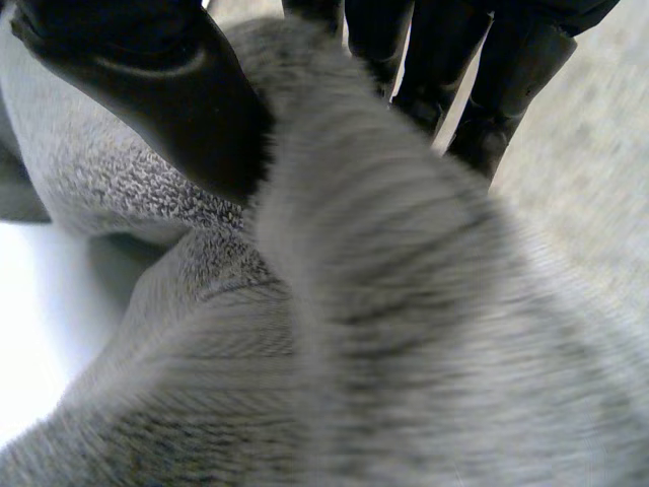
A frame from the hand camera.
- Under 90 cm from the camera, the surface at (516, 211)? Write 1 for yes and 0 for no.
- 1
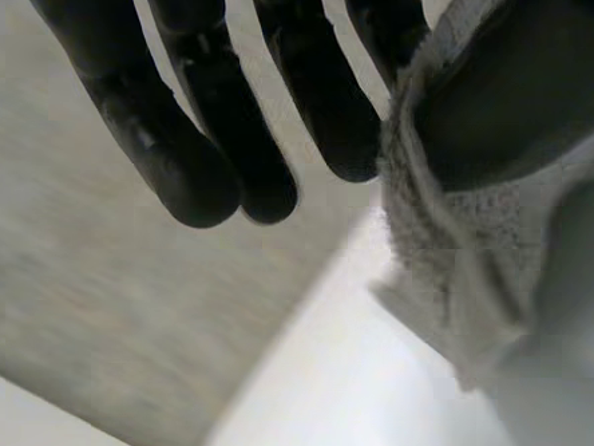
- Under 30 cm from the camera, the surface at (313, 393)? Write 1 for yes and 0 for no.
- 0
